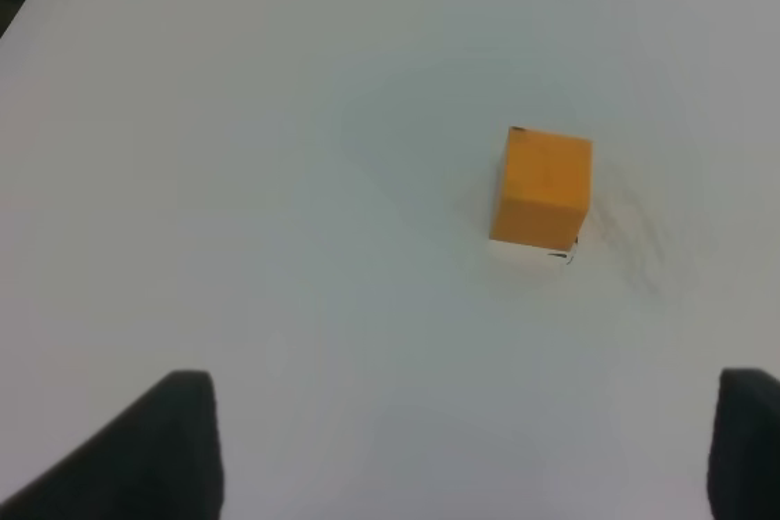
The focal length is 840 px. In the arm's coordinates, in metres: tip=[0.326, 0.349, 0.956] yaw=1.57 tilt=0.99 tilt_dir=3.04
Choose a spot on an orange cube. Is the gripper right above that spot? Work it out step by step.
Orange cube: pixel (543, 200)
Going straight down, the gripper lands: below the image
Gap right in the image ≈ 0.064 m
Gap up in the image ≈ 0.154 m
Image right, in the arm's axes = (cos(yaw), sin(yaw)) = (cos(1.57), sin(1.57)) = (0.001, 1.000)
Image up, in the arm's axes = (-sin(yaw), cos(yaw)) = (-1.000, 0.001)
Move = gap right · image right + gap up · image up = 0.064 · (0.001, 1.000) + 0.154 · (-1.000, 0.001) = (-0.154, 0.064) m
Goal = tip + move = (0.326, 0.349) + (-0.154, 0.064) = (0.172, 0.413) m
Length of the move = √((-0.154)² + 0.064²) = 0.167 m
Lined up (within 0.02 m)? 0.167 ≥ 0.02, so no
